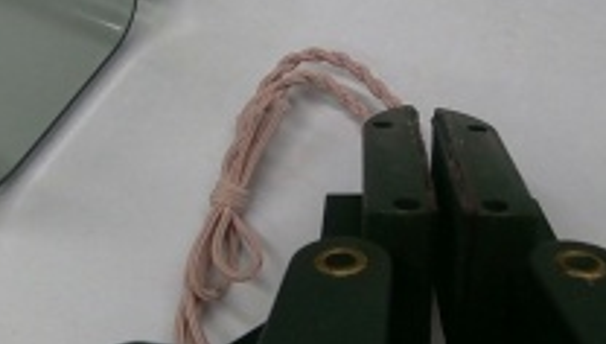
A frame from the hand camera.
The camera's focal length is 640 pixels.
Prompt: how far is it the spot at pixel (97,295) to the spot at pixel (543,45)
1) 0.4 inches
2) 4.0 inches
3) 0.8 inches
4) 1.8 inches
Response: 2

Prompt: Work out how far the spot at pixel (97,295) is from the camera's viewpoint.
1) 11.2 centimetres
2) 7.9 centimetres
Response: 1

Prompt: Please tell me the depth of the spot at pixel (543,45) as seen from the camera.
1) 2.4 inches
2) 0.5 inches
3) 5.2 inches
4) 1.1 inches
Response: 3

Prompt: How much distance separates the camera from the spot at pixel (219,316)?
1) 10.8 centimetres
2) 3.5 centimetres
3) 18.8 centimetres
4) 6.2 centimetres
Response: 1

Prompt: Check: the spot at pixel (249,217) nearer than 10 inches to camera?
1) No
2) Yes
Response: 2

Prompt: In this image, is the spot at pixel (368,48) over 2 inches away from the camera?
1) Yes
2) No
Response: 1

